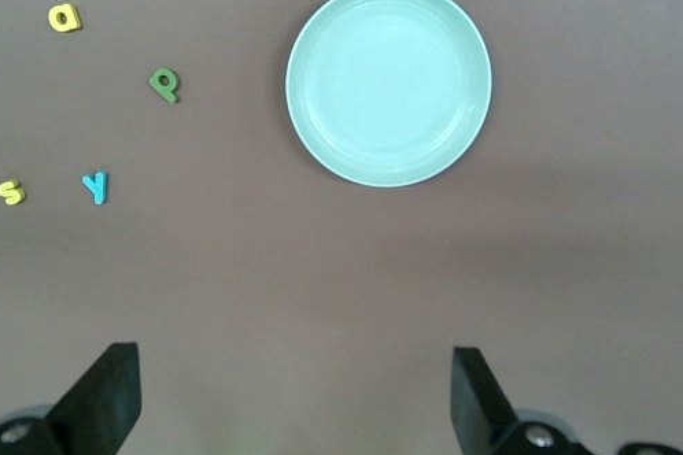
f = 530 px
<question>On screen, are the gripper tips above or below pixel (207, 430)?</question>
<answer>above</answer>
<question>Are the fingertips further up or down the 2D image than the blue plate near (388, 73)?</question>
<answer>down</answer>
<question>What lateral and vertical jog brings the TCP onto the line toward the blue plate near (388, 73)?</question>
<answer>right 2.7 in / up 4.3 in</answer>
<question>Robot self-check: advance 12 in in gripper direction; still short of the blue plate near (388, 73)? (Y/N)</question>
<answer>Y</answer>
